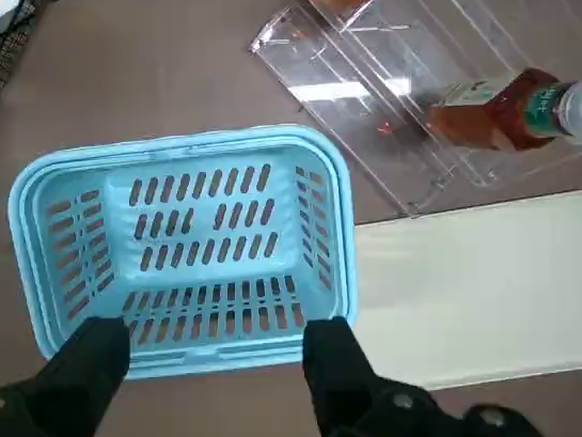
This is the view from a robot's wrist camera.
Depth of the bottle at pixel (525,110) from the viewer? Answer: 32.8cm, roughly.
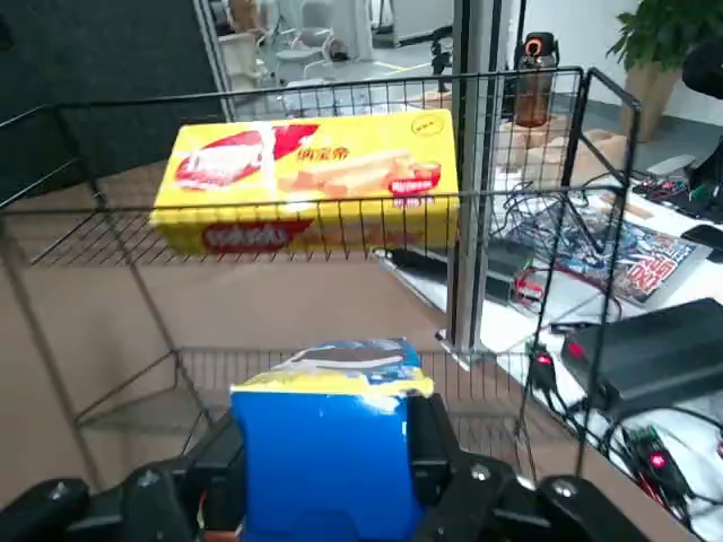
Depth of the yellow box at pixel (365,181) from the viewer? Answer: 27.5cm, roughly.
